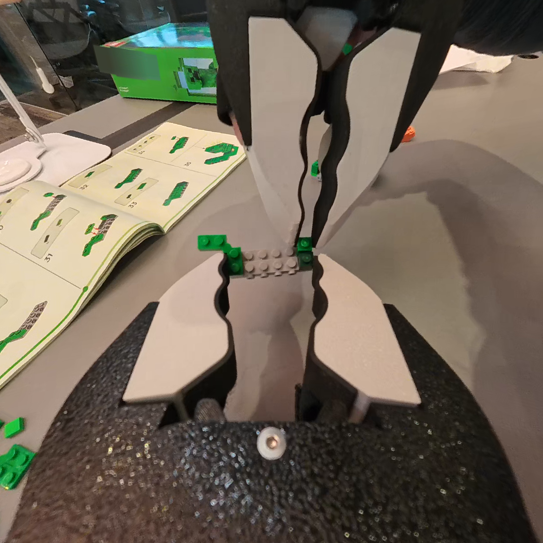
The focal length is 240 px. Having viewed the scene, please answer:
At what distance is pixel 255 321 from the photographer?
18.3cm

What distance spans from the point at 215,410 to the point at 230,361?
16mm

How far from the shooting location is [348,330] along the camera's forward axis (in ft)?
0.265

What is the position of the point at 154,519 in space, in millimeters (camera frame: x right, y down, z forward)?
(-19, 41, 40)

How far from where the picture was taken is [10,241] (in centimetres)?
23.1

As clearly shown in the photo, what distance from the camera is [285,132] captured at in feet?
0.340

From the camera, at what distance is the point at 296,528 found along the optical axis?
0.128ft

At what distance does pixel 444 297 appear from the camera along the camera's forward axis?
0.187 meters

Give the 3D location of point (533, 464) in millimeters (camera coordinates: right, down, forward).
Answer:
(135, 100, 127)

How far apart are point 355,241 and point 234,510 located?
0.215m

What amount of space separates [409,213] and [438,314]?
4.42 inches

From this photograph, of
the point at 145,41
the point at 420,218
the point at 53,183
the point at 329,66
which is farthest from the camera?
the point at 145,41

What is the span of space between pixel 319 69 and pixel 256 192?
18.7 cm

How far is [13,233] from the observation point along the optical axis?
0.768 ft

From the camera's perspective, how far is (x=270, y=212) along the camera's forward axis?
0.124 m

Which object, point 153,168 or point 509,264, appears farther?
point 153,168

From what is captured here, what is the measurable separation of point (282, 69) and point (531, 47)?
7.94 inches

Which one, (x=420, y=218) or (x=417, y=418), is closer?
(x=417, y=418)

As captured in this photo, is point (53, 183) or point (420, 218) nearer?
point (420, 218)

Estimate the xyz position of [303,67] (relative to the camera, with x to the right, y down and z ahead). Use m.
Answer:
(0.012, -0.079, 0.095)

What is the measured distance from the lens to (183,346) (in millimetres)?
74

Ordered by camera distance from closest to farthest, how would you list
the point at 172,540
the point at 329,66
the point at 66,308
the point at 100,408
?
1. the point at 172,540
2. the point at 100,408
3. the point at 329,66
4. the point at 66,308

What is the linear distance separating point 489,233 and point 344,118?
0.675ft
